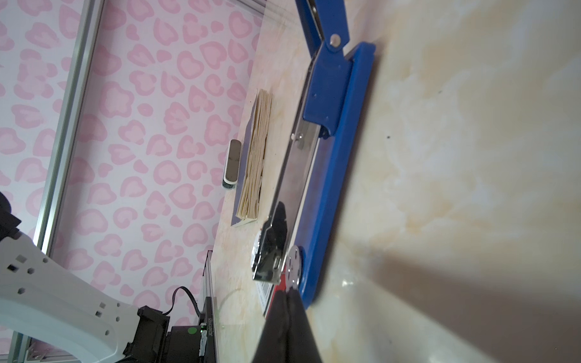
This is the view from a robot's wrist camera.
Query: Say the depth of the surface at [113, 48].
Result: The camera is 21.3 in from the surface at [113, 48].
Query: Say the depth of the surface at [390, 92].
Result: The camera is 3.8 in from the surface at [390, 92].
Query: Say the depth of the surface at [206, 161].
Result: The camera is 26.1 in from the surface at [206, 161].
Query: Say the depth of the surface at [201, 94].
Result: The camera is 25.1 in from the surface at [201, 94].
